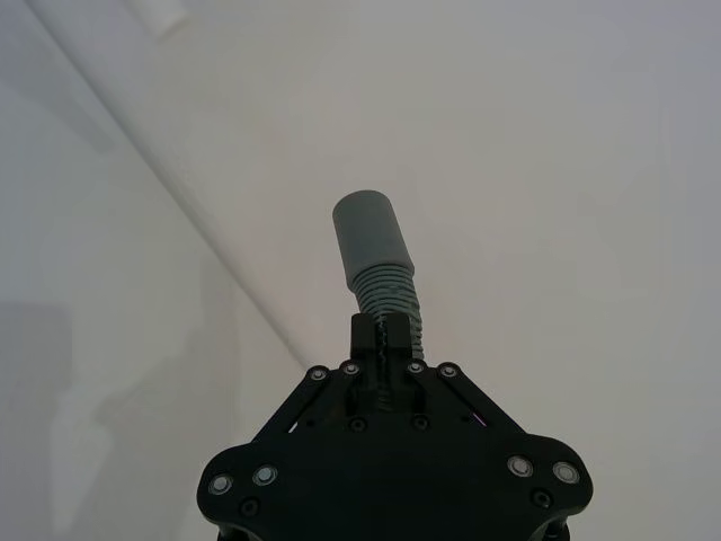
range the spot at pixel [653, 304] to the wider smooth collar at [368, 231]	26 cm
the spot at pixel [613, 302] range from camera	32 cm
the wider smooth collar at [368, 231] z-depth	17 cm
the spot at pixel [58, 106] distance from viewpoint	31 cm
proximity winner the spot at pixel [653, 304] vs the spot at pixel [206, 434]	the spot at pixel [206, 434]
